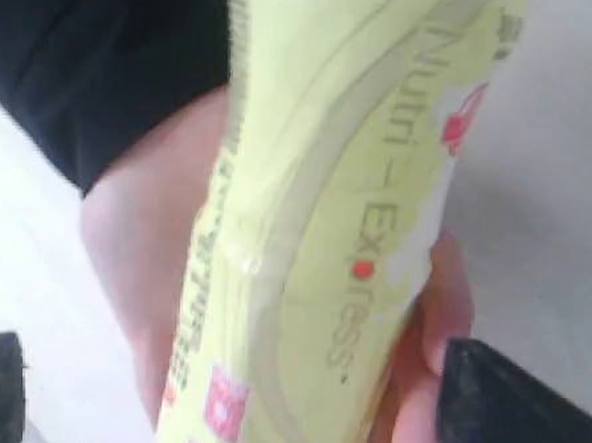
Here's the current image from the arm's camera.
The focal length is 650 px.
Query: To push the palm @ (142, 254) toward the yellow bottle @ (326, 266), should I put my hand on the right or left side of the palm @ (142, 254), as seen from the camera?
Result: left
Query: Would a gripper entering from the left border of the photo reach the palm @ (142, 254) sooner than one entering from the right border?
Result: yes
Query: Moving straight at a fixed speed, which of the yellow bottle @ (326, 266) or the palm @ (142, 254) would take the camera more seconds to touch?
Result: the palm
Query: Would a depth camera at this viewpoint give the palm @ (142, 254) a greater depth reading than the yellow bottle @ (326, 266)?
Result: yes
